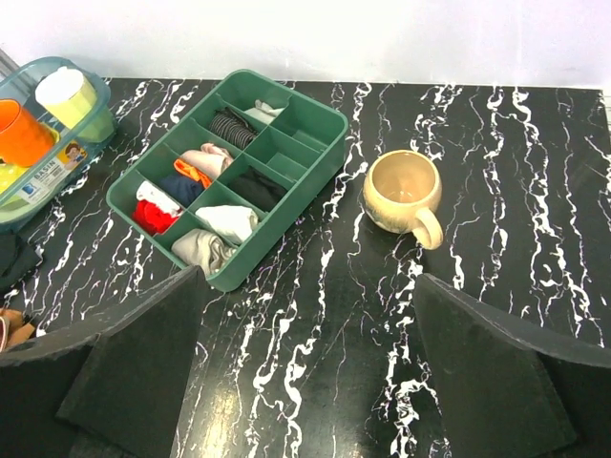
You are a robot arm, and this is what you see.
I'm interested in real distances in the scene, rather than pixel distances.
Please give distance of the point at column 229, row 196 from the point at column 193, row 214. Answer: approx. 5.6 cm
In the actual world, the point at column 510, row 326 is how far from the point at column 579, row 132? Answer: approx. 62.0 cm
Distance of the point at column 353, row 59 from the lens? Answer: approx. 63.8 cm
distance from camera to the point at column 579, row 132? Answer: approx. 56.1 cm
I need to know which is nearer the camera, the point at column 510, row 326 or the point at column 347, row 167. Answer: the point at column 510, row 326
How far away from the viewer does the point at column 487, row 332 sit? Answer: approx. 8.7 cm
What's the spatial distance between the point at column 353, row 59 and the point at column 487, row 332? Answer: approx. 63.9 cm
